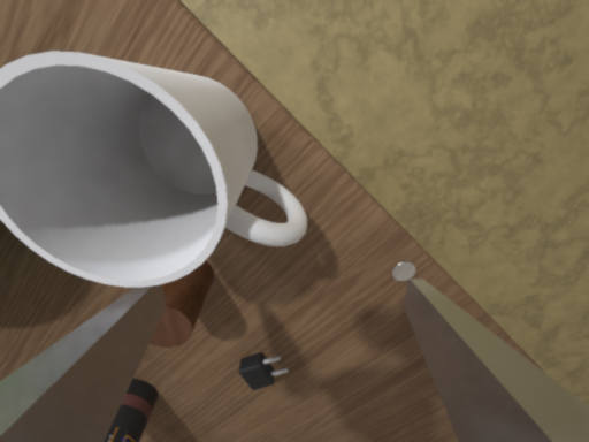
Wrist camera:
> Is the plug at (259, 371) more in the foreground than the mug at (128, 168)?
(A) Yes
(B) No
(B) No
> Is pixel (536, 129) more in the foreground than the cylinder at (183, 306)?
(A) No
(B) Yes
(A) No
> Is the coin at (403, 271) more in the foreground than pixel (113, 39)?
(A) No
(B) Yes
(A) No
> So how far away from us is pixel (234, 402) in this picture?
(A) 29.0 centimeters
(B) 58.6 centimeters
(A) 29.0 centimeters
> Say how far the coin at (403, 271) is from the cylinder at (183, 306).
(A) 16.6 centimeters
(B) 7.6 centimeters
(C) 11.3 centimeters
(A) 16.6 centimeters
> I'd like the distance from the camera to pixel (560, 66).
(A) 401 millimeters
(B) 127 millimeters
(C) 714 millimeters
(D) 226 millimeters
(C) 714 millimeters
